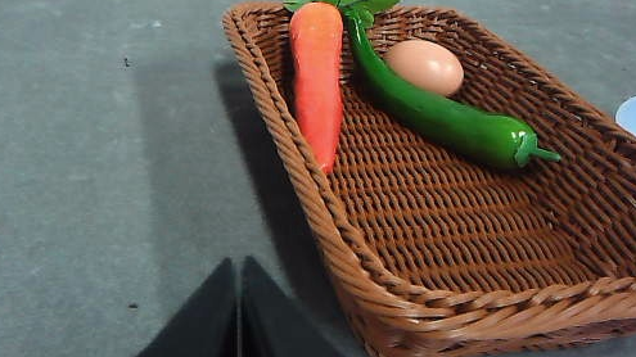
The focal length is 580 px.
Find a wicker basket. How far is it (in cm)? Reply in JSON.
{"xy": [456, 260], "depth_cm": 29.9}
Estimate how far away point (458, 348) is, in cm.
24.1
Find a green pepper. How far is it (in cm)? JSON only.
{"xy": [500, 141], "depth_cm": 34.6}
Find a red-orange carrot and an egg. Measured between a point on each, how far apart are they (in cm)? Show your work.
Red-orange carrot: pixel (316, 26), depth ≈ 39.0 cm
Egg: pixel (423, 62), depth ≈ 41.6 cm
Offset in the image plane ≈ 8.2 cm
Depth offset = 41.6 - 39.0 = 2.6 cm
Straight-line distance = sqrt(offset in the image plane^2 + depth offset^2) = sqrt(8.2^2 + 2.6^2) = 8.6 cm
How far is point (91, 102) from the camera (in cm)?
41.8
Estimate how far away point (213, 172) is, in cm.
36.1
